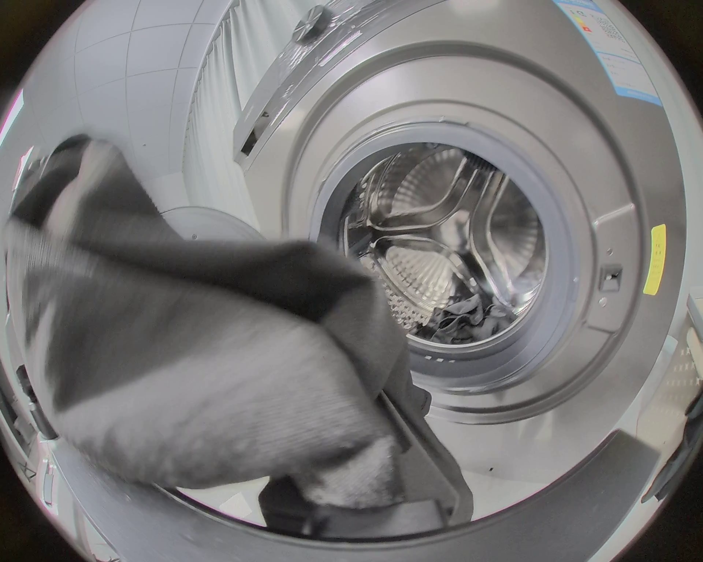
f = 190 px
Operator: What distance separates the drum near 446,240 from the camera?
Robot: 42.4 centimetres.
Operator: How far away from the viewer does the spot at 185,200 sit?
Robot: 294.0 centimetres.
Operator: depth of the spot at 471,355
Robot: 24.4 centimetres.
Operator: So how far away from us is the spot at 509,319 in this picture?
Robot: 28.1 centimetres.
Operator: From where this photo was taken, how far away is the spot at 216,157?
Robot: 130.0 centimetres.
